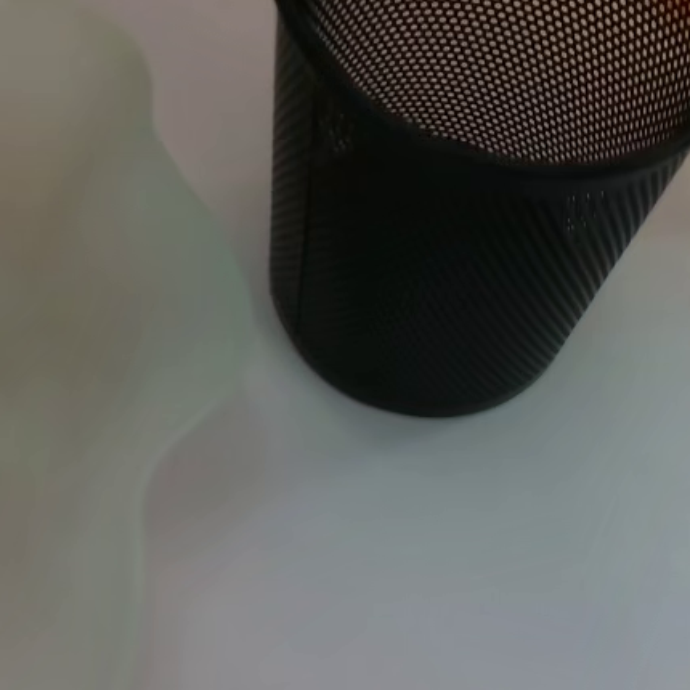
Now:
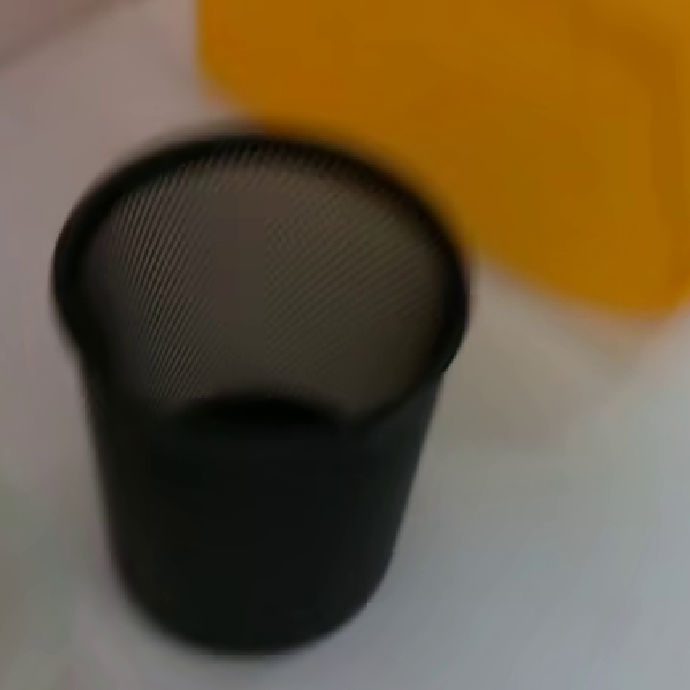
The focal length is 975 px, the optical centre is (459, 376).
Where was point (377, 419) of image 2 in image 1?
[626, 169]
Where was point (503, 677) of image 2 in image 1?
[659, 486]
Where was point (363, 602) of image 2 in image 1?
[524, 383]
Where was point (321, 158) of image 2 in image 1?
out of view
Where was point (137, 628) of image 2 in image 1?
[291, 366]
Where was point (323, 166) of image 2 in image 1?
out of view
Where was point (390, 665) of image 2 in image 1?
[543, 452]
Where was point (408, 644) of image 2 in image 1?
[564, 434]
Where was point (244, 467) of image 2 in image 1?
[461, 202]
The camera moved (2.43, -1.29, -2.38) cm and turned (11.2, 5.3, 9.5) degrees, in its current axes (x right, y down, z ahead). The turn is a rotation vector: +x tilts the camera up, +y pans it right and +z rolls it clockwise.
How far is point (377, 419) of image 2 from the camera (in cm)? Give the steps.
Match in image 1: (626, 169)
Lens distortion: small
With the camera's turn undone = (626, 169) rotated by (-11.2, -5.3, -9.5) degrees = (512, 347)
Parallax in x = 512 − 377 = 135 px
Pixels from centre = 512 − 459 = 53 px
Depth = (focal length × move right − pixels from centre × move ahead) ÷ parallax = (975 × 2.43 − 53 × (-2.38)) ÷ 135 = (2369.25 − (-126.14)) ÷ 135 = 2495.39 ÷ 135 = 18.5 cm
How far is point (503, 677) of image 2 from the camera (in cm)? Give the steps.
Match in image 1: (659, 486)
Lens distortion: small
With the camera's turn undone = (659, 486) rotated by (-11.2, -5.3, -9.5) degrees = (604, 653)
Parallax in x = 604 − 503 = 101 px
Pixels from centre = 604 − 459 = 145 px
Depth = (focal length × move right − pixels from centre × move ahead) ÷ parallax = (975 × 2.43 − 145 × (-2.38)) ÷ 101 = (2369.25 − (-345.1)) ÷ 101 = 2714.35 ÷ 101 = 26.9 cm
